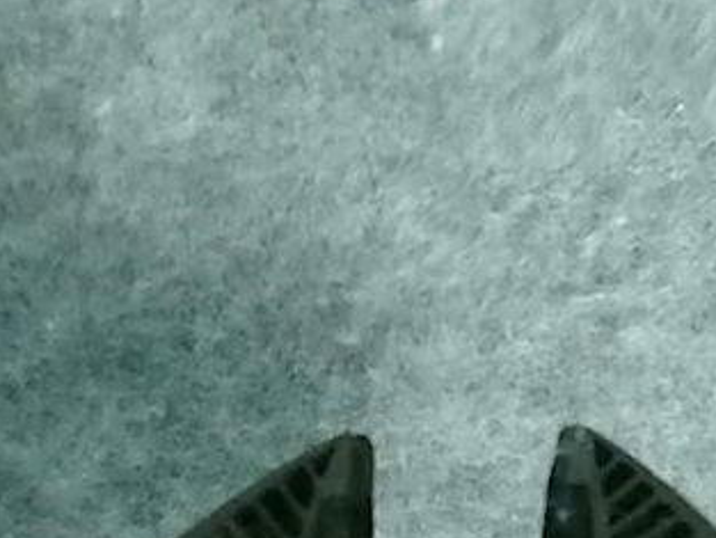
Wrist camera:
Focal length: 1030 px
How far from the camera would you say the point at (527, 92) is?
17.7 centimetres
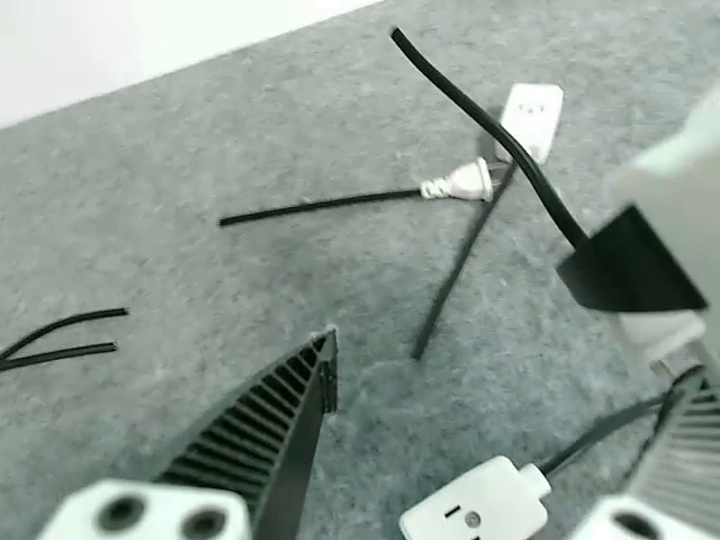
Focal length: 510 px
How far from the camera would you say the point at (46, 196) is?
35.5 centimetres
